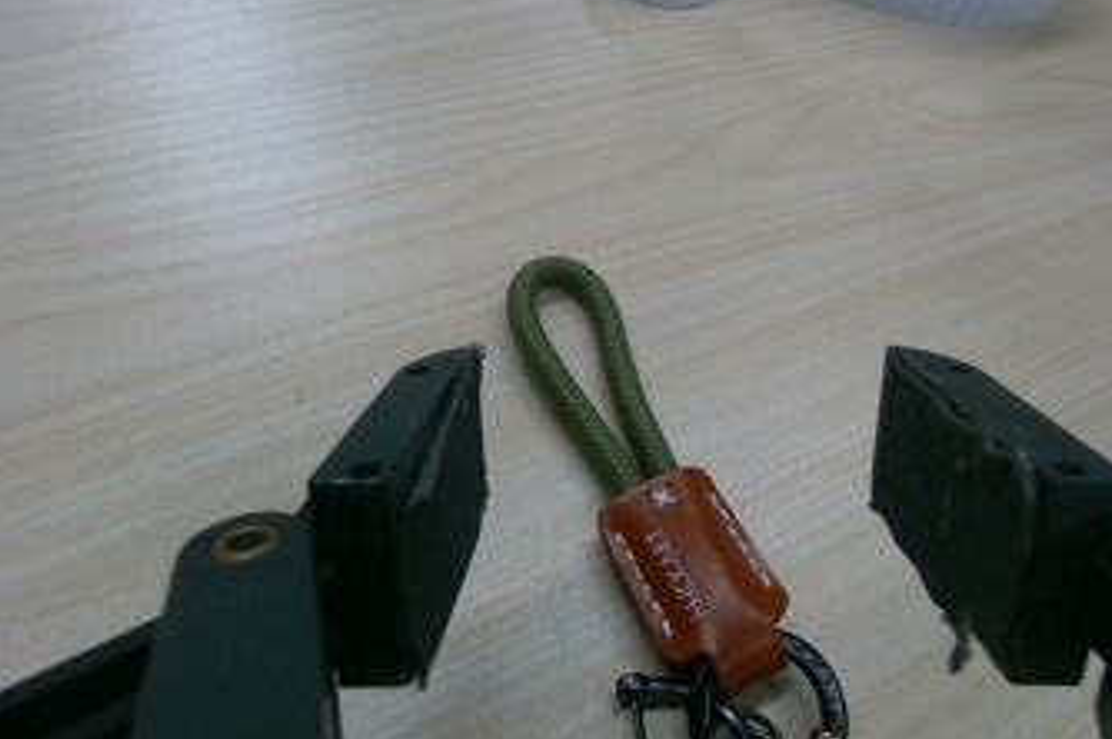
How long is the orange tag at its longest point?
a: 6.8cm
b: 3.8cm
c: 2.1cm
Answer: b
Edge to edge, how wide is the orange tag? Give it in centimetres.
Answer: 2.4cm
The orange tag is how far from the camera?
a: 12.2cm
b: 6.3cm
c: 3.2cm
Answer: a
